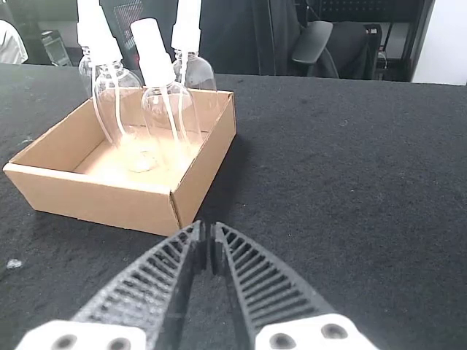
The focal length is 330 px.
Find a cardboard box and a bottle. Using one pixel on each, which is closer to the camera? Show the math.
Cardboard box: at (71, 160), depth ~ 33.2 cm
Bottle: at (168, 106), depth ~ 25.9 cm
Compare the depths: 25.9 < 33.2
Closer to the camera: bottle
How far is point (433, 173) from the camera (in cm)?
27.3
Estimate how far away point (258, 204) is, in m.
0.273
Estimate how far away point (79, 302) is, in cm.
22.8
